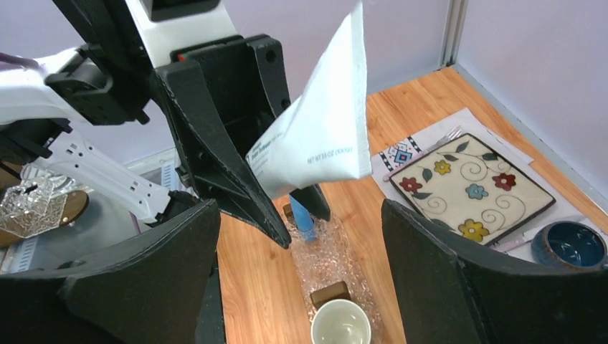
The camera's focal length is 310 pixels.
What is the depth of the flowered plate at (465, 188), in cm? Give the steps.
True span ≈ 21.1 cm
Opposite edges: (425, 156), (515, 228)
Span in pixels = sqrt((515 - 425)^2 + (228 - 156)^2) = 115 px
Depth = focal length * true span / span in pixels = 310 * 21.1 / 115 = 56.9 cm
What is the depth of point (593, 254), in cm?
45.2
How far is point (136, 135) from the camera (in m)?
0.808
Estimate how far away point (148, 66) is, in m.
0.243
